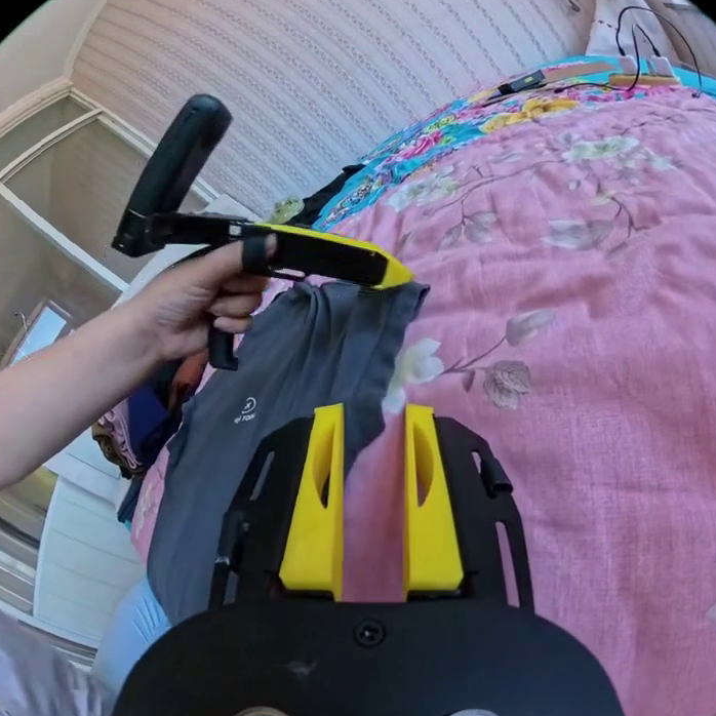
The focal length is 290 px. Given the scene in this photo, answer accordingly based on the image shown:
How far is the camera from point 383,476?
0.459 ft

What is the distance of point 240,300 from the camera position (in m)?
0.199

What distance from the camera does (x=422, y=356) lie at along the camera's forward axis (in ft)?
0.586

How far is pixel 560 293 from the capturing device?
0.136 meters

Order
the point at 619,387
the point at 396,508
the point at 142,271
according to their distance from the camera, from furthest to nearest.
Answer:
the point at 142,271 → the point at 396,508 → the point at 619,387

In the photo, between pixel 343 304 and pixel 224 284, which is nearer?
pixel 224 284

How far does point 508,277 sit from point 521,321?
0.047 meters

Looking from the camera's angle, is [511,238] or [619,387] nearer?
[619,387]

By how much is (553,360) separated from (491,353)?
3.4 centimetres

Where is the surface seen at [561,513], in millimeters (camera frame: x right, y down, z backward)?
(72, 52, -75)

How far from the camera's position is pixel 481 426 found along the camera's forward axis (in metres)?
0.118

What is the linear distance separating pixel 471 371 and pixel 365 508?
9.0 cm

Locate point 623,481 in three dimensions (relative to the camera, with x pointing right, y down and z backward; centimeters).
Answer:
(9.2, 3.8, -6.7)

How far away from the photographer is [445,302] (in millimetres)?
202

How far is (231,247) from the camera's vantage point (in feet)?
0.561

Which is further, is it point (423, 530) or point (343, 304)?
point (343, 304)

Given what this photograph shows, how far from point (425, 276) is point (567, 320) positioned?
13.7 centimetres

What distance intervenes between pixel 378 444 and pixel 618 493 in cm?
11.9

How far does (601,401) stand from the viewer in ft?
0.286

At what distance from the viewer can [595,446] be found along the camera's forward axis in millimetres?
80

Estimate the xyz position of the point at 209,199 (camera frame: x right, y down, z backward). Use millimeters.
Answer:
(-990, -1098, -1680)

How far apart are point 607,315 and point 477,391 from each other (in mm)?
77

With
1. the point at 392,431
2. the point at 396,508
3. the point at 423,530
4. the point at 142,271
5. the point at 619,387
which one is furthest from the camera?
the point at 142,271
